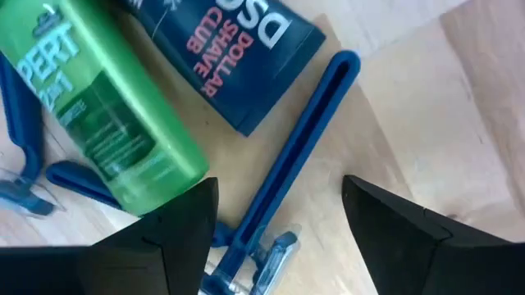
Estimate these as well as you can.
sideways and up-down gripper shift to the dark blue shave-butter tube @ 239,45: 1.7 cm left; 5.6 cm up
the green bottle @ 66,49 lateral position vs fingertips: 6.9 cm left
